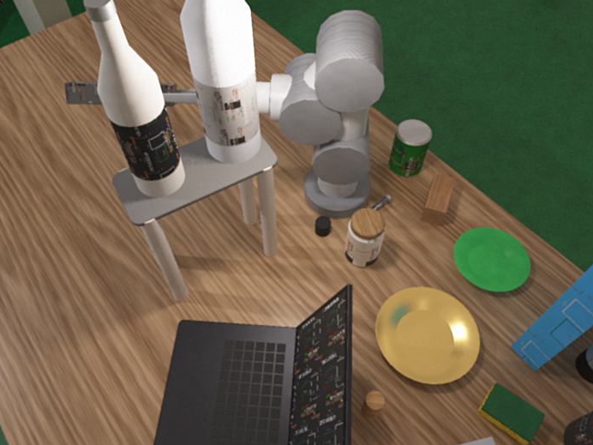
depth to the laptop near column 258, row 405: 0.847 meters
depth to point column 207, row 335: 0.917 meters
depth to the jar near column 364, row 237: 0.921 meters
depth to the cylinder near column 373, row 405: 0.797 meters
